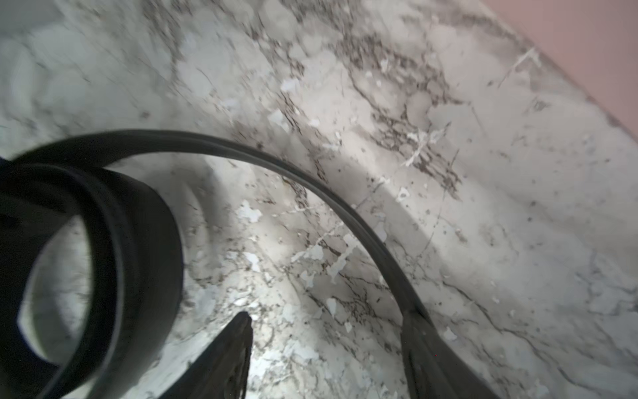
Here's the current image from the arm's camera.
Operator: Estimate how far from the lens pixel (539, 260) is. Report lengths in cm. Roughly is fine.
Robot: Around 12cm.
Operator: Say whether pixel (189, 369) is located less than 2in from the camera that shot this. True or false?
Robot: false
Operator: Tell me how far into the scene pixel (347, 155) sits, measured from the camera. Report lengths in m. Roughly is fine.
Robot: Looks like 0.14m.
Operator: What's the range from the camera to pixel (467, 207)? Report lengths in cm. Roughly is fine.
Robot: Estimated at 13cm.
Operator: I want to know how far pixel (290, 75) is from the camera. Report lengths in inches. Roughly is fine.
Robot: I'd say 6in.
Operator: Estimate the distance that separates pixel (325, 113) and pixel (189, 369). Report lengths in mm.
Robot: Straight line: 135mm.
